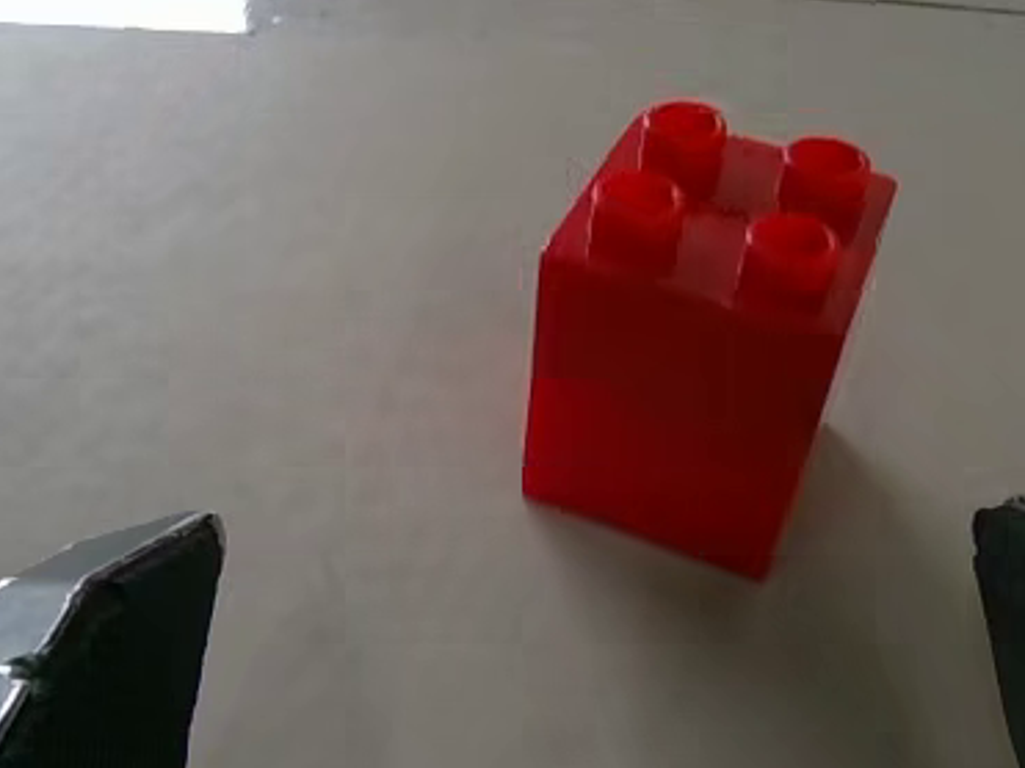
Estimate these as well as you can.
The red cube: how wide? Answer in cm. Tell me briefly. The true width of the red cube is 3.3 cm.
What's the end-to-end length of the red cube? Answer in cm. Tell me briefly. The estimate for the length of the red cube is 5.1 cm.
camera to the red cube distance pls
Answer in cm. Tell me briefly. The range from the camera to the red cube is 11.7 cm.
